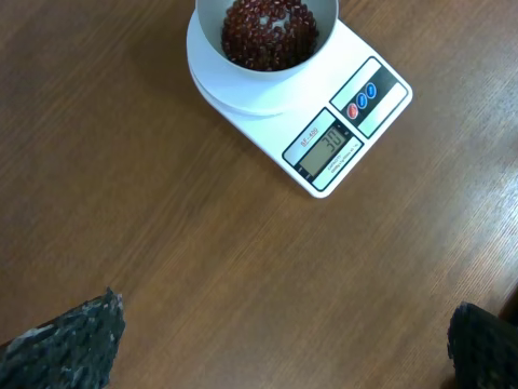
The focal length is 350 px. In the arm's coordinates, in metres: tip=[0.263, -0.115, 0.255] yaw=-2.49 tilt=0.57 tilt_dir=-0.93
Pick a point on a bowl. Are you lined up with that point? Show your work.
Bowl: pixel (210, 26)
Spot straight below the gripper: (289, 256)
Gap right in the image ≈ -0.073 m
Gap up in the image ≈ 0.209 m
Image right, in the arm's axes = (cos(yaw), sin(yaw)) = (cos(-2.49), sin(-2.49)) = (-0.795, -0.606)
Image up, in the arm's axes = (-sin(yaw), cos(yaw)) = (0.606, -0.795)
Move = gap right × image right + gap up × image up = -0.073 × (-0.795, -0.606) + 0.209 × (0.606, -0.795) = (0.185, -0.122) m
New position = tip + move = (0.263, -0.115) + (0.185, -0.122) = (0.448, -0.237) m
Length of the move = √(0.185² + (-0.122)²) = 0.222 m
Lined up (within 0.02 m)? 0.222 ≥ 0.02, so no
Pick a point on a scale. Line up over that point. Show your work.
Scale: pixel (314, 117)
Spot straight below the gripper: (289, 256)
Gap right in the image ≈ 0.024 m
Gap up in the image ≈ 0.139 m
Image right, in the arm's axes = (cos(yaw), sin(yaw)) = (cos(-2.49), sin(-2.49)) = (-0.795, -0.606)
Image up, in the arm's axes = (-sin(yaw), cos(yaw)) = (0.606, -0.795)
Move = gap right × image right + gap up × image up = 0.024 × (-0.795, -0.606) + 0.139 × (0.606, -0.795) = (0.065, -0.125) m
New position = tip + move = (0.263, -0.115) + (0.065, -0.125) = (0.328, -0.240) m
Length of the move = √(0.065² + (-0.125)²) = 0.141 m
Lined up already (within 0.02 m)? 0.141 ≥ 0.02, so no
